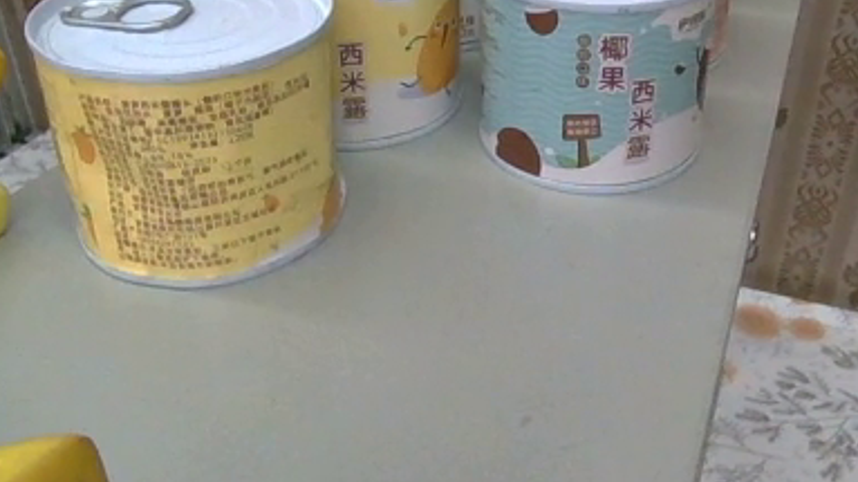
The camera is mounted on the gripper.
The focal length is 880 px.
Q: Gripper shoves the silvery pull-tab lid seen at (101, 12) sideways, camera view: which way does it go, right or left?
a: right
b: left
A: b
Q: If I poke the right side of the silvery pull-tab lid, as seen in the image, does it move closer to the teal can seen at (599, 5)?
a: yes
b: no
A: b
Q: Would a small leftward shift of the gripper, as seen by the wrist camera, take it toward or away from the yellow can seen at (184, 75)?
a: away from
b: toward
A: b
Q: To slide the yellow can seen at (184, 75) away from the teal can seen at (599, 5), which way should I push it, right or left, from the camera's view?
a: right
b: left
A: b
